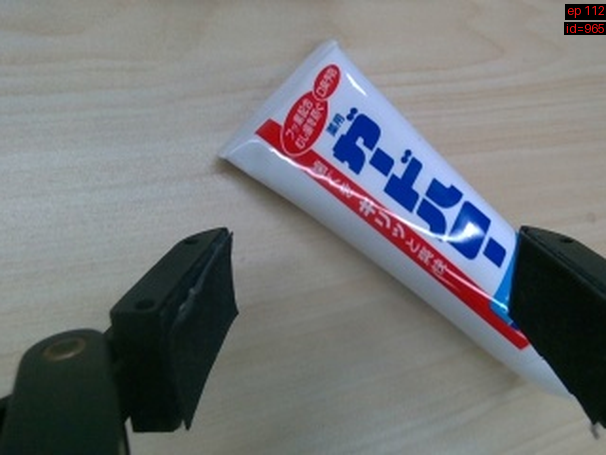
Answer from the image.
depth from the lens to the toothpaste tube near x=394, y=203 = 0.135 metres.
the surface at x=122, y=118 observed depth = 0.137 metres.
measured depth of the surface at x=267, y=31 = 0.155 metres.
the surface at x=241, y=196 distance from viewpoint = 0.147 metres.
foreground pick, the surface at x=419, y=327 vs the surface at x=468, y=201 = The surface at x=468, y=201.
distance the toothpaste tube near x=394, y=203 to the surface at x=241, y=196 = 0.054 metres.
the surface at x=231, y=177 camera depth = 0.147 metres.
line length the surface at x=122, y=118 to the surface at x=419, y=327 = 0.133 metres.
